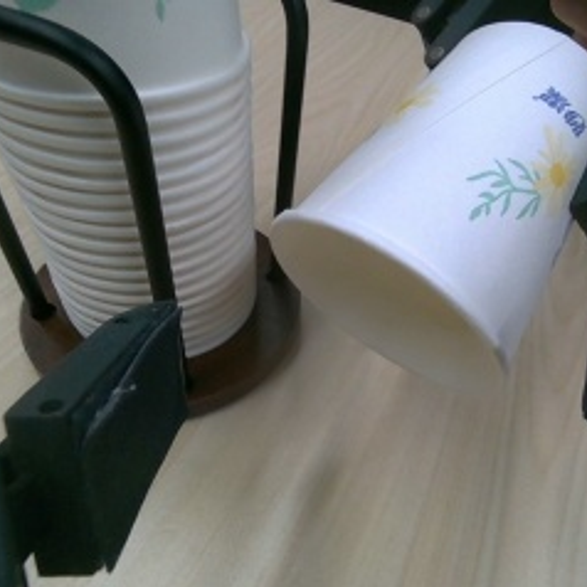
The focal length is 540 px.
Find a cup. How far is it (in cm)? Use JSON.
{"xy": [418, 245], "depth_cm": 10.6}
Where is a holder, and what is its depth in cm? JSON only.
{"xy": [225, 371], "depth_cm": 19.4}
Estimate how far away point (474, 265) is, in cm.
10.9
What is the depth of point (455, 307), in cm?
10.6
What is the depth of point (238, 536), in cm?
16.6
